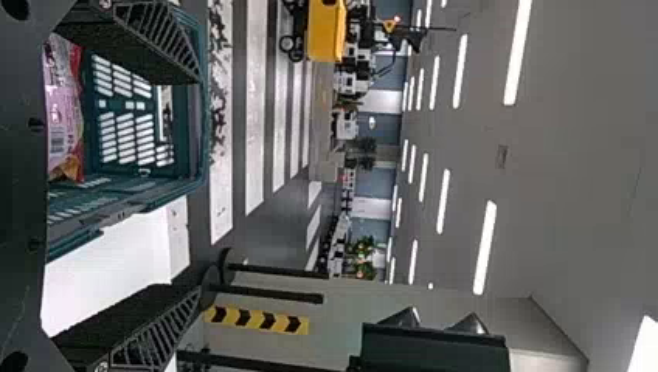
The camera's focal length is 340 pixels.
[INFO] the spot at pixel <149, 149> depth estimate (metres): 0.44
[INFO] depth at the crate near <197, 132> (metres): 0.42
[INFO] the spot at pixel <342, 107> z distance from camera (metres): 9.37
